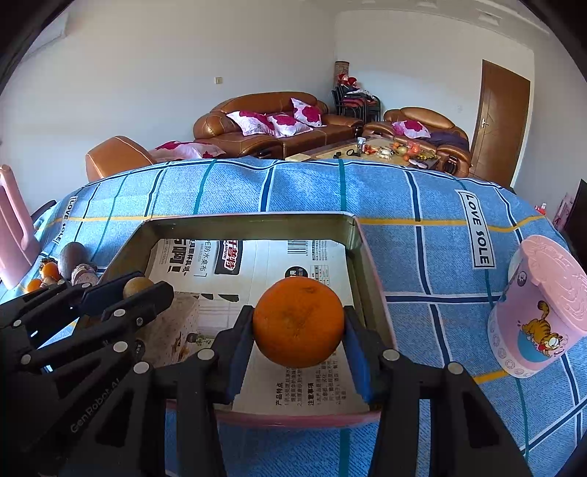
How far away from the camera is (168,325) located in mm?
152

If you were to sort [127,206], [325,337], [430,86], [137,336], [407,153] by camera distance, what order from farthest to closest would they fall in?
1. [430,86]
2. [407,153]
3. [127,206]
4. [137,336]
5. [325,337]

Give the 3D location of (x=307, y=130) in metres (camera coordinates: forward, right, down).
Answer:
(2.287, 0.129, -1.388)

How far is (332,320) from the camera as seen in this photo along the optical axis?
97 mm

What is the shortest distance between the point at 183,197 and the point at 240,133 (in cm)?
201.3

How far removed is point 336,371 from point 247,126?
2.191 metres

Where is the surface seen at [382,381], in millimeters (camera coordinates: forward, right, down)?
(64, 30, 44)

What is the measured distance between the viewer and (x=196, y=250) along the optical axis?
20.4 centimetres

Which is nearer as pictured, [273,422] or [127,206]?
[273,422]

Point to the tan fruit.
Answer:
(138,287)

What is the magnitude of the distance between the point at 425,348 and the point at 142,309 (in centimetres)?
18.8

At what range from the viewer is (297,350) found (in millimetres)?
92

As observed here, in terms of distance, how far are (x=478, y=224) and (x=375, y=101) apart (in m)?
3.930

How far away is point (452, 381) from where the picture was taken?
5.4 centimetres

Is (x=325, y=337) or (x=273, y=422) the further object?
(x=325, y=337)

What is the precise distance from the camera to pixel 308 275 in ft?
0.623

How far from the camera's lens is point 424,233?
0.197 meters

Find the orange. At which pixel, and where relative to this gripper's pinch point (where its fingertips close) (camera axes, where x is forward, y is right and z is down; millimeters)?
(299, 323), offset (-36, 0, -6)

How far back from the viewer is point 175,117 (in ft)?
5.896

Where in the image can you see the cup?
(536, 312)
